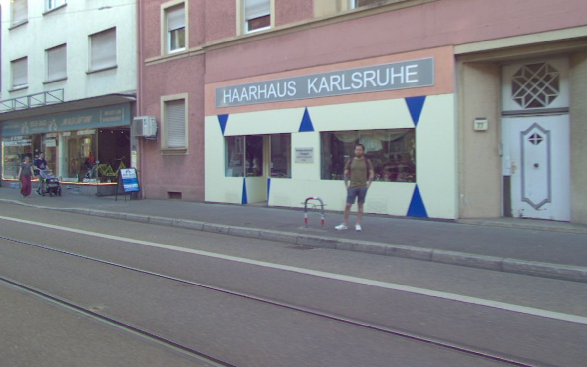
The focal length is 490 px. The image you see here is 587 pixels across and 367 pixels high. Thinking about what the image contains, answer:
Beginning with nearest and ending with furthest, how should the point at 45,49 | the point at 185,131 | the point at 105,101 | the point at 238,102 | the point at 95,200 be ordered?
the point at 238,102 < the point at 185,131 < the point at 105,101 < the point at 95,200 < the point at 45,49

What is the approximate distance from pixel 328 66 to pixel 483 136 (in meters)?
4.08

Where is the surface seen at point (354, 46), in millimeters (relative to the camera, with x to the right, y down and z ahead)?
(1488, -3300, 12106)

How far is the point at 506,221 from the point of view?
10.7 m

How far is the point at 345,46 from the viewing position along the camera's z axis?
12.3 m

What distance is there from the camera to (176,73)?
54.2 feet

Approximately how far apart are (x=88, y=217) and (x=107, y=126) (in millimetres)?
5738

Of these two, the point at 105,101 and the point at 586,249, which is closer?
the point at 586,249

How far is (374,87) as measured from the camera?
11.8 meters

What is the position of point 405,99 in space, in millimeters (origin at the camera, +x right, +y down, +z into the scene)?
(2545, -1872, 11358)

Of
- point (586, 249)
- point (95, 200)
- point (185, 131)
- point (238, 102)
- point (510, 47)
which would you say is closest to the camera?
point (586, 249)

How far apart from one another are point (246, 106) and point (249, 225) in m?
4.51

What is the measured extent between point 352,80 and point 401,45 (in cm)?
146

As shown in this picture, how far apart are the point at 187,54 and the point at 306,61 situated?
5127mm

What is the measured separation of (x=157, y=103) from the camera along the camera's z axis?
17.3 metres

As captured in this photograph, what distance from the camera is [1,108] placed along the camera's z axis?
25465 mm

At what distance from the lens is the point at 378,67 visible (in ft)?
38.4

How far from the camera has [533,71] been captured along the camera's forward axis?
10497 millimetres

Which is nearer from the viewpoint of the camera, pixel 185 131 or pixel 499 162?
pixel 499 162

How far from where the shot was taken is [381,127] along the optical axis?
11.7 meters

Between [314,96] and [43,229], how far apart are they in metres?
7.31

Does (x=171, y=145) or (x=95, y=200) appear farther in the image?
(x=95, y=200)

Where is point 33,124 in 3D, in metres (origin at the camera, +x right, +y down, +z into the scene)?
(-12.69, -2.80, 23.17)
